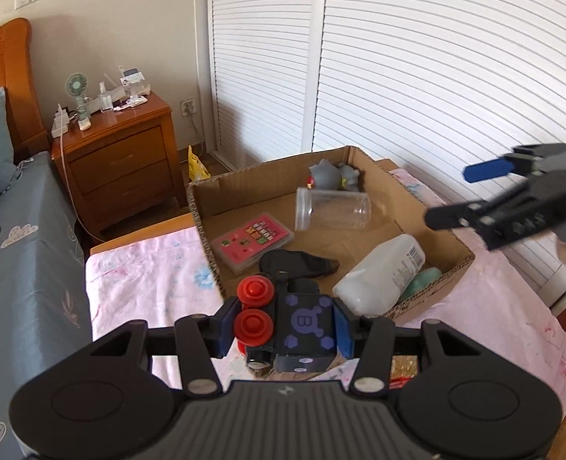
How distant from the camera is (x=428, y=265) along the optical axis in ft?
1.047

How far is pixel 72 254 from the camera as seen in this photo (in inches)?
26.34

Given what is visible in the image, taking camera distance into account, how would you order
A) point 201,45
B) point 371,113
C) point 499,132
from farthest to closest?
point 201,45 > point 371,113 > point 499,132

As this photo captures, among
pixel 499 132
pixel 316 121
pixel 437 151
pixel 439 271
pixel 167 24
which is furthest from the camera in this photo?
pixel 167 24

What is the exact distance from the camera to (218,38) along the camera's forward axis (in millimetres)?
1060

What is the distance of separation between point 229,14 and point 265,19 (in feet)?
0.915

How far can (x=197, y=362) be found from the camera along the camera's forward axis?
0.226 feet

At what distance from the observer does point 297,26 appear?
0.670 metres

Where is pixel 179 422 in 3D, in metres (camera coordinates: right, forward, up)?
(-0.022, 0.046, -0.040)

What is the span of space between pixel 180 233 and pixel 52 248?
47.0 cm

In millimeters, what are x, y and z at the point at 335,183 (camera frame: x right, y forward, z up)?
(73, 382, 64)

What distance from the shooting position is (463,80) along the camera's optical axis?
0.394m

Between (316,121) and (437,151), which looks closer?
(437,151)

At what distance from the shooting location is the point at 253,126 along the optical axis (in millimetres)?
1140

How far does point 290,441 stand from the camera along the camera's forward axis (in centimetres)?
4.3

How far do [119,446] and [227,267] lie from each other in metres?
0.274

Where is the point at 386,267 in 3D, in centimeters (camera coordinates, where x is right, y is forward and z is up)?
(9.3, 24.0, -3.3)

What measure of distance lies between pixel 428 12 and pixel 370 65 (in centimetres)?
20.0

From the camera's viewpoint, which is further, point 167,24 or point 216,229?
point 167,24

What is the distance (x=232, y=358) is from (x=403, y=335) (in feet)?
0.681

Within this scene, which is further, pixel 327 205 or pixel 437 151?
pixel 437 151

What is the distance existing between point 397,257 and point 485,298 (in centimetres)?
17.9

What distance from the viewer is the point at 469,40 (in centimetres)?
33.9
